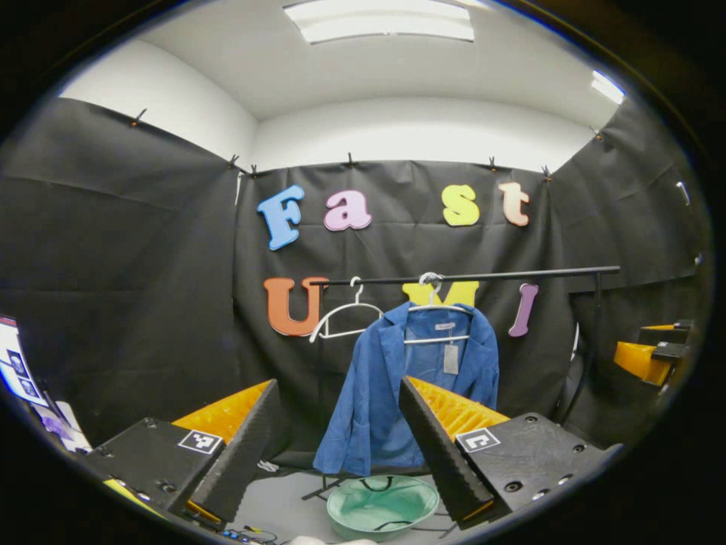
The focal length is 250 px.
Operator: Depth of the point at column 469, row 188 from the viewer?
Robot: Close to 106.0cm.
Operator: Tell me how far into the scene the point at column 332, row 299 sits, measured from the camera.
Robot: The depth is 106.5cm.
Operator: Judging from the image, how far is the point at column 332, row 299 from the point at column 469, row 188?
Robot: Around 90.9cm, point to point.
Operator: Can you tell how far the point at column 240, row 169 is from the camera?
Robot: The point at column 240, row 169 sits about 113.2cm away.
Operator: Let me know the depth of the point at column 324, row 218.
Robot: Looks like 112.3cm.
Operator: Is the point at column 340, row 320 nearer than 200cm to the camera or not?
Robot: Yep.
